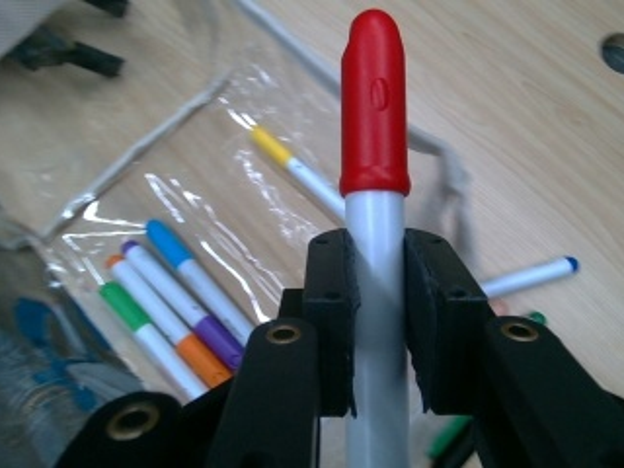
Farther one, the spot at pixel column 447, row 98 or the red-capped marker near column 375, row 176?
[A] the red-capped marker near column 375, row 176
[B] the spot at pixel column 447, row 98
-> [B] the spot at pixel column 447, row 98
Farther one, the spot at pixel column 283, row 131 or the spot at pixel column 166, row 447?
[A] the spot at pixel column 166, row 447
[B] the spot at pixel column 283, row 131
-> [B] the spot at pixel column 283, row 131
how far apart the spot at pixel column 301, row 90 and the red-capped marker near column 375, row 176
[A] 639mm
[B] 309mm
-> [B] 309mm
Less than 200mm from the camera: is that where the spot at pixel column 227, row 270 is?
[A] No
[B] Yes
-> [A] No
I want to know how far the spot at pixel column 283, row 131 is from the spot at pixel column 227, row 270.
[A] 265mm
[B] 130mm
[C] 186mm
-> [B] 130mm
